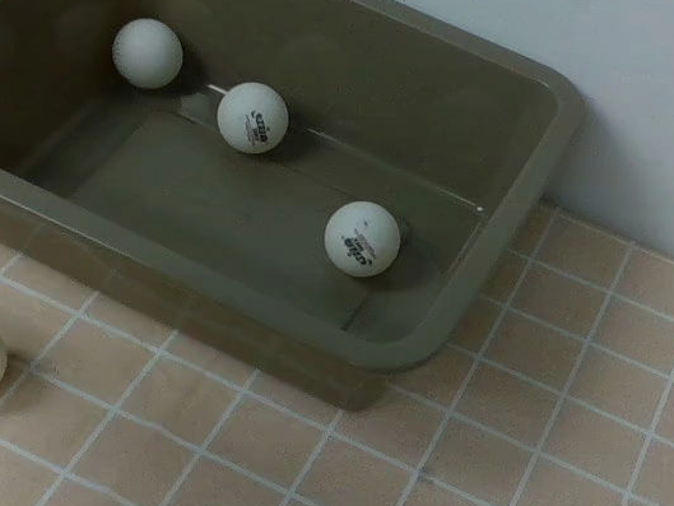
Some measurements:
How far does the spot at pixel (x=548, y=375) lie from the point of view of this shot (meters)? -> about 0.593 m
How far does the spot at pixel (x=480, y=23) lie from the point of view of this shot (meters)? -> about 0.628 m
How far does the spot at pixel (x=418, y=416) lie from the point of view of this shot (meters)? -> about 0.569 m
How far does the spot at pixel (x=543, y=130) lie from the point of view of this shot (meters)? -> about 0.603 m
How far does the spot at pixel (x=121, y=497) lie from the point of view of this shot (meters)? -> about 0.528 m
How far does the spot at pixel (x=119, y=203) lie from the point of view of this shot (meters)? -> about 0.647 m
